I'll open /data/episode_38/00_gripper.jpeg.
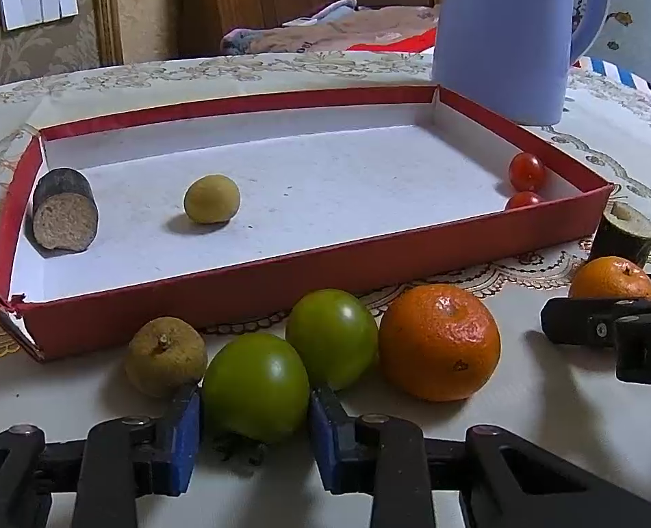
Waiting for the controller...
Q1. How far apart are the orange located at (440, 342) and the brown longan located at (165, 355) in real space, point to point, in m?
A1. around 0.090 m

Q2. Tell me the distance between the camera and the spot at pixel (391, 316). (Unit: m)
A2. around 0.177 m

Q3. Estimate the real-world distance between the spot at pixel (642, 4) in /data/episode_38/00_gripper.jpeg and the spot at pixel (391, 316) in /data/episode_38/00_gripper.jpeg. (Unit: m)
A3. around 3.727 m

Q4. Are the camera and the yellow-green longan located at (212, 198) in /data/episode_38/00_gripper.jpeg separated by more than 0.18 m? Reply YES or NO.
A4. YES

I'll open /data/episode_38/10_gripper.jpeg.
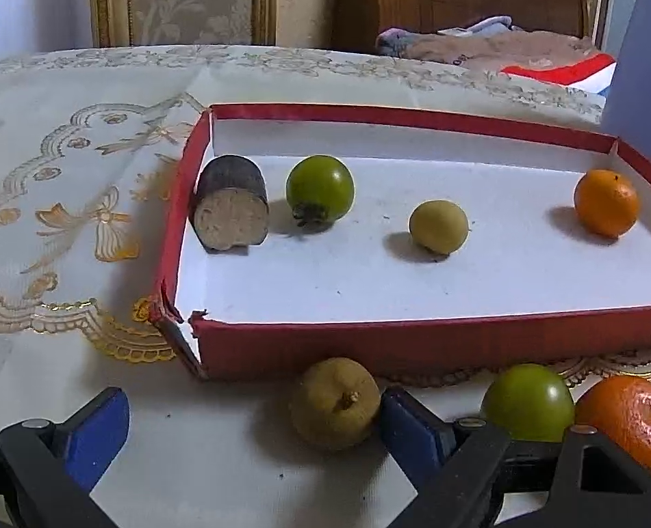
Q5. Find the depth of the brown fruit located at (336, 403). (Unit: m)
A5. around 0.144 m

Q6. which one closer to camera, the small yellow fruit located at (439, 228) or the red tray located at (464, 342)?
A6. the red tray

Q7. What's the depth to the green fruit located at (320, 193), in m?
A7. around 0.243 m

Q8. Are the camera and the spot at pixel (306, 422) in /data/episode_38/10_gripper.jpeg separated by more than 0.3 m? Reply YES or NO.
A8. NO

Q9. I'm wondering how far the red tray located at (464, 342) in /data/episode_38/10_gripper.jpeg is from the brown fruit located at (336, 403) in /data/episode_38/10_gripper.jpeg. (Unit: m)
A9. around 0.053 m

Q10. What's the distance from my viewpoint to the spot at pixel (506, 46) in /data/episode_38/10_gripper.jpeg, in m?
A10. around 1.256 m

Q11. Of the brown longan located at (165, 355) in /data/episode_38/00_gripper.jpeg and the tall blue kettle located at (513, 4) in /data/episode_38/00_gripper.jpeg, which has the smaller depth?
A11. the brown longan

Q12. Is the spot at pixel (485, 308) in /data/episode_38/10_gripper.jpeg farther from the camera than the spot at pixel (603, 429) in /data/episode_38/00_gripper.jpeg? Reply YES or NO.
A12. YES

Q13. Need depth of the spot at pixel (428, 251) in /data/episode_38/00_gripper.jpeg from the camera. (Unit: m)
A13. around 0.223 m

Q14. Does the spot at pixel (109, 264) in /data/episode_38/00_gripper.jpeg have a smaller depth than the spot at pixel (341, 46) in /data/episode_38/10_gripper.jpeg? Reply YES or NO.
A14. YES

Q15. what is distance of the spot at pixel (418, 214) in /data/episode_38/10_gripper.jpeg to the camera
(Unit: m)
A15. around 0.243 m

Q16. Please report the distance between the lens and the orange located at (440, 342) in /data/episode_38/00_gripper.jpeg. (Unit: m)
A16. around 0.164 m

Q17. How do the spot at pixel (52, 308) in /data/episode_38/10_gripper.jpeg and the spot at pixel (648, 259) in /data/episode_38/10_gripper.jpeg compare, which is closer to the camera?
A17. the spot at pixel (52, 308) in /data/episode_38/10_gripper.jpeg

